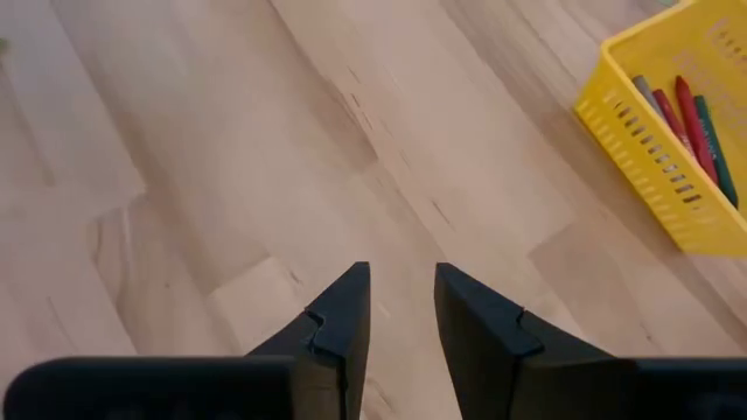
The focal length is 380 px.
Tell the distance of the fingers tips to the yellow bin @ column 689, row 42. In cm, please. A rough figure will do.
About 30 cm.
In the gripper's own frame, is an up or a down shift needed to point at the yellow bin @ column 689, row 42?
Up.
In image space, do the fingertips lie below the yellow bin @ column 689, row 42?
Yes.
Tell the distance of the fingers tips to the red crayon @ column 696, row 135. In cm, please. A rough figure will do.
About 28 cm.
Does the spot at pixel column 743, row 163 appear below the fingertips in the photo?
No.
